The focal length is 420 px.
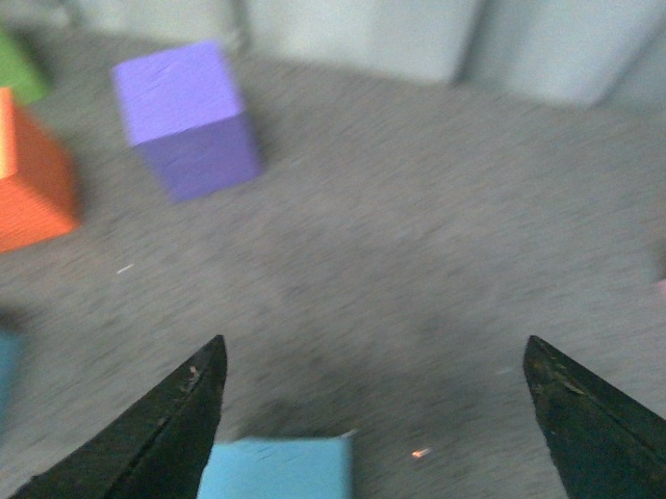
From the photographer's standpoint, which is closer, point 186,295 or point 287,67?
point 186,295

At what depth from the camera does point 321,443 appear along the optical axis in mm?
149

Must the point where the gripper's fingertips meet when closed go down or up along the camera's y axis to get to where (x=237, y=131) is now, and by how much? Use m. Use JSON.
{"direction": "up", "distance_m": 0.088}

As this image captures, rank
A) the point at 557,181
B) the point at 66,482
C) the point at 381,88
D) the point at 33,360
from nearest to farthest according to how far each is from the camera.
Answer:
the point at 66,482 → the point at 33,360 → the point at 557,181 → the point at 381,88

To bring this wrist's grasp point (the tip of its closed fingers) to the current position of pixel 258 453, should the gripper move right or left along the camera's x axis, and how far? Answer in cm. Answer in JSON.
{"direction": "left", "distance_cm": 3.5}

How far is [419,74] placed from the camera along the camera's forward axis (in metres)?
0.30

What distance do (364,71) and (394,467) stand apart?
25.7 cm

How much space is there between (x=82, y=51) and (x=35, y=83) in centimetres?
4.1

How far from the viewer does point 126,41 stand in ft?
1.00

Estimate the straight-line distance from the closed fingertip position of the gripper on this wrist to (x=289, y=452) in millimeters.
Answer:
72

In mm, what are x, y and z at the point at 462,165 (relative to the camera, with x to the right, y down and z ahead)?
(84, -58, 272)

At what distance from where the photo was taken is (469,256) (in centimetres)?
24.8

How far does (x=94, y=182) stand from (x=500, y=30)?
305mm

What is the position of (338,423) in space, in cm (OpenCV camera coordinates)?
(0.2, 8.7, 21.3)

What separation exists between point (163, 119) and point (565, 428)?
0.21 metres

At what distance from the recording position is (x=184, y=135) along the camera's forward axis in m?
0.21

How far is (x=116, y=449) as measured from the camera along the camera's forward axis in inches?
2.53

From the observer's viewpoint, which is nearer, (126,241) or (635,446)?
(635,446)

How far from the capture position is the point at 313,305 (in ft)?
0.78

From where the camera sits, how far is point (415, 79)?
11.68 inches

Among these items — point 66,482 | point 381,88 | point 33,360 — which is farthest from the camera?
point 381,88

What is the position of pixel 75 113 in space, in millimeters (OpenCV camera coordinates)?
(-178, -97, 283)

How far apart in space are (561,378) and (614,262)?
0.671 ft

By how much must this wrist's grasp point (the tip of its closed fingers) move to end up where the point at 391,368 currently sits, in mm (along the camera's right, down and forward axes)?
(23, 39, 123)

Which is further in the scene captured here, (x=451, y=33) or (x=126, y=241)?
(x=451, y=33)

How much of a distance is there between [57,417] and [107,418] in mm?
26

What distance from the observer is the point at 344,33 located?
30.6 cm
